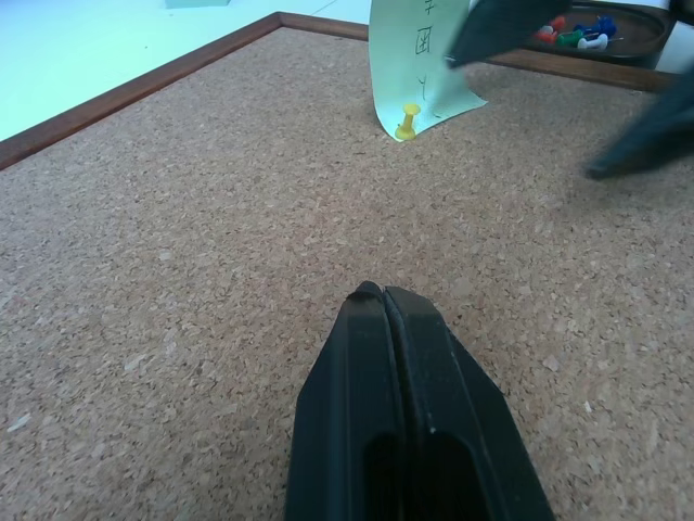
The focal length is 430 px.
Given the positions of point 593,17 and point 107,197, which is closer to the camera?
point 107,197

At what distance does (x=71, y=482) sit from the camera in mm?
85

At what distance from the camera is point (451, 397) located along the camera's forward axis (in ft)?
0.207

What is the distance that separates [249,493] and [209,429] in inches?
0.66

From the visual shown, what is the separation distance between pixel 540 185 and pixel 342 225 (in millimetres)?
69

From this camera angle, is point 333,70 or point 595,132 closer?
point 595,132

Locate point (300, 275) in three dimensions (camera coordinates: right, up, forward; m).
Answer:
(-0.014, -0.003, 0.121)

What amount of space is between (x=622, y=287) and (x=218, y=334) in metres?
0.107

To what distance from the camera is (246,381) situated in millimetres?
99

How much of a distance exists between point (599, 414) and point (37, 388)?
0.128 meters

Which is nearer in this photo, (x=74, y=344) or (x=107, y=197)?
(x=74, y=344)

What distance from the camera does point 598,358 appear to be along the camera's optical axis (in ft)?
0.326

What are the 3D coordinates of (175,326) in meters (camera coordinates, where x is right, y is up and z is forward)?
(-0.045, -0.016, 0.111)

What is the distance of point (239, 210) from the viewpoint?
142 mm

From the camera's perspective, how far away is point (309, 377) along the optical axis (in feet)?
0.253

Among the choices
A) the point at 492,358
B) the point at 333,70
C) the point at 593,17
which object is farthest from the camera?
the point at 593,17

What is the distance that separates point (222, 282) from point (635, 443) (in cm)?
10.5

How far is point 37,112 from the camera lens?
0.227m

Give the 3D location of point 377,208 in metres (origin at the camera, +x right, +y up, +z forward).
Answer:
(0.009, 0.018, 0.139)

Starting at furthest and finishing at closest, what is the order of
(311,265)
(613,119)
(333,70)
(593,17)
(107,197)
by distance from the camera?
(593,17), (333,70), (613,119), (107,197), (311,265)

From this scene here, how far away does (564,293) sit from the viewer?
0.112 meters

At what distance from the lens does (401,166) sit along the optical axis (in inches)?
6.12

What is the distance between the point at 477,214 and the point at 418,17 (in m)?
0.079
